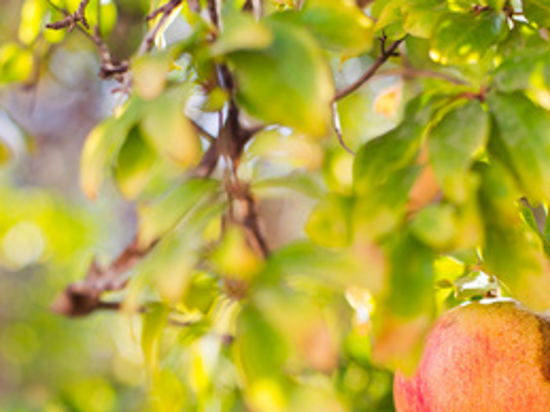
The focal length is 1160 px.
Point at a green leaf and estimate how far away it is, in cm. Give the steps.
Pixel: (512, 243)
Edges: (478, 164), (542, 311)
Size in pixels = sqrt((542 - 478)**2 + (311 - 164)**2) = 160 px
True size ~ 5.4 cm
Distance = focal length * true size / size in pixels = 1160 * 5.4 / 160 = 39.1 cm
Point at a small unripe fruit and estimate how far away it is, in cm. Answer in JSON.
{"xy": [500, 398], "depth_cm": 46.6}
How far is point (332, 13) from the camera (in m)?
0.398
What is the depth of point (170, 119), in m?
0.373
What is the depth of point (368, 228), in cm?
37.4
